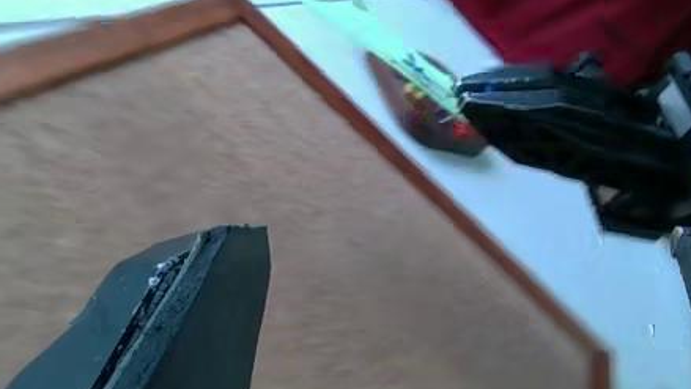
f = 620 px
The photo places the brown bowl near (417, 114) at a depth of 38 centimeters.
